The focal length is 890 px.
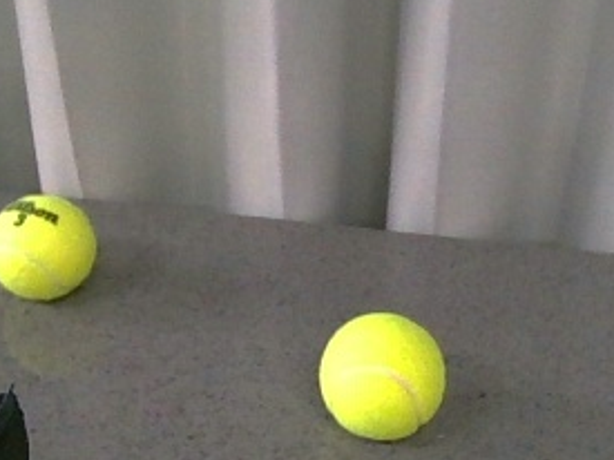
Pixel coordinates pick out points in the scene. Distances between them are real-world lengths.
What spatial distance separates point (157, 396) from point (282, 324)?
0.101m

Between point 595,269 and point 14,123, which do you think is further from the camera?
point 14,123

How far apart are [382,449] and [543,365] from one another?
12.9 centimetres

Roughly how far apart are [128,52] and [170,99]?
0.050 meters

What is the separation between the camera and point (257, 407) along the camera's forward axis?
510 millimetres

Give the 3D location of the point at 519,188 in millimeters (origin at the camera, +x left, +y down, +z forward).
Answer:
(-160, -31, 671)

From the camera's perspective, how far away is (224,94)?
0.660m

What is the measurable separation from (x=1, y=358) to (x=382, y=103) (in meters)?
0.317

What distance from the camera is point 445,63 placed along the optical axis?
0.597 meters

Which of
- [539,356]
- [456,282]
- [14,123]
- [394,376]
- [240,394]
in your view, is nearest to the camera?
[394,376]

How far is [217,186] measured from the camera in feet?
2.342

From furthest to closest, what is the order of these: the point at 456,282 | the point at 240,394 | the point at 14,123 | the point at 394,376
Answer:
the point at 14,123 → the point at 456,282 → the point at 240,394 → the point at 394,376

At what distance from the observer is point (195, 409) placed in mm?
507

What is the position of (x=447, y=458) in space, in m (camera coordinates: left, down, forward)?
(-0.076, 0.123, 0.478)

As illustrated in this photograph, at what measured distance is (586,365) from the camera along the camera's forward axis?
550mm

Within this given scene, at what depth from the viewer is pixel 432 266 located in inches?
25.28

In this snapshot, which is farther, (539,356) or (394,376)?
(539,356)

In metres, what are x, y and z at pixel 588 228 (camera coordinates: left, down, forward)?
(-0.216, -0.001, 0.680)

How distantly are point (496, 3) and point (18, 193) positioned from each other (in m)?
0.405

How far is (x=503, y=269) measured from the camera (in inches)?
25.26

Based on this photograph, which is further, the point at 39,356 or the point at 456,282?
the point at 456,282

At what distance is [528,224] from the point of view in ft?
2.269

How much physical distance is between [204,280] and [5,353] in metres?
0.142
